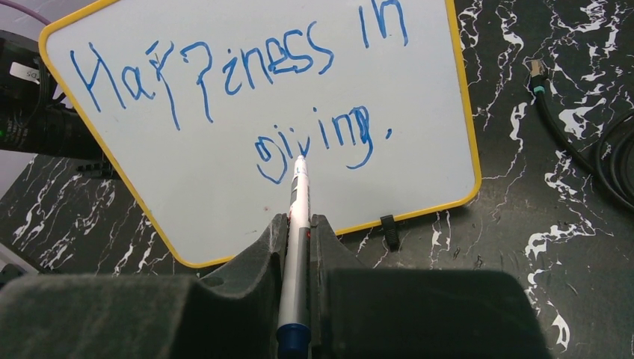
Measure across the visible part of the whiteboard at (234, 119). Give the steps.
Real span ≈ 33.9 cm
Edges: (99, 141), (465, 83)
Span in pixels = √((465 - 99)² + (141 - 83)²) = 371 px
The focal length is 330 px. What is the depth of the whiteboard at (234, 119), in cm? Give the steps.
Depth = focal length × real span / span in pixels = 330 × 33.9 / 371 = 30.2 cm
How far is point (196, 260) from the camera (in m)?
0.38
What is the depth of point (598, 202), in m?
0.31
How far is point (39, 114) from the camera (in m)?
0.34
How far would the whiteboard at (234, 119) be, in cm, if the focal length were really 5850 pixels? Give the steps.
Depth = focal length × real span / span in pixels = 5850 × 33.9 / 371 = 534.5 cm
